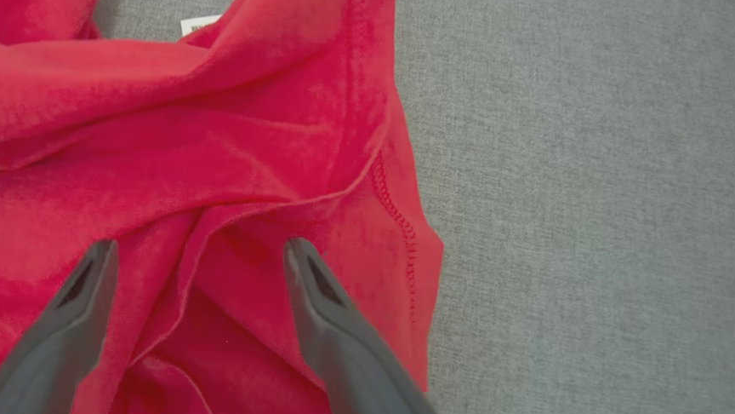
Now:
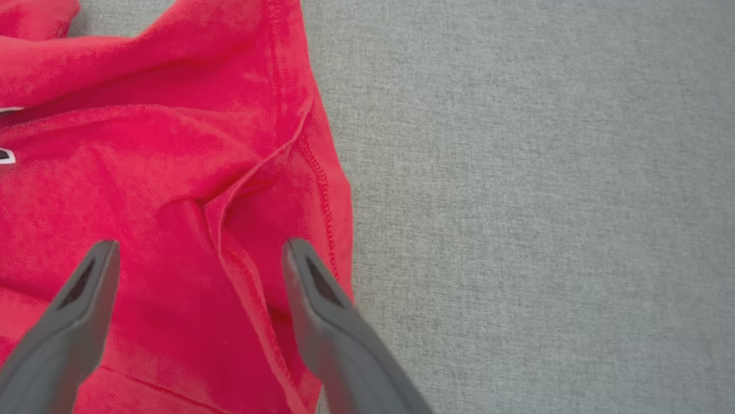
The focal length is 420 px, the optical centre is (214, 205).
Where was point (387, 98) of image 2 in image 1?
[486, 136]
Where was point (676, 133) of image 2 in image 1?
out of view
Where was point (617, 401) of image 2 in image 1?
out of view
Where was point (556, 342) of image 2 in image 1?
out of view
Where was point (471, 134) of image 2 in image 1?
[582, 193]
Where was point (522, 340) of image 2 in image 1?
out of view
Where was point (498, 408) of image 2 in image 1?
out of view
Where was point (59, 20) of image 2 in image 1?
out of view
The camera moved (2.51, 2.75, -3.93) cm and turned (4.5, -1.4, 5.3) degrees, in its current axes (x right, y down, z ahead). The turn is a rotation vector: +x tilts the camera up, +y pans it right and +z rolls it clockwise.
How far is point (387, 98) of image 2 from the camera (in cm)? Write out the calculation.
In image 1: (486, 136)
Lens distortion: small
Corrected for the turn = (486, 136) rotated by (-4.5, 1.4, -5.3) degrees = (491, 143)
Disparity in x = 491 - 387 = 104 px
Pixels from centre = 491 - 214 = 277 px
Depth = (focal length * move right - pixels from centre * move ahead) / disparity = (420 * 2.51 - 277 * (-3.93)) / 104 = (1054.2 - (-1088.61)) / 104 = 2142.81 / 104 = 20.6 cm
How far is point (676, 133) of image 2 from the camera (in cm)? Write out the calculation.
In image 1: out of view, so can't triangulate
Depth ≈ 19.1 cm
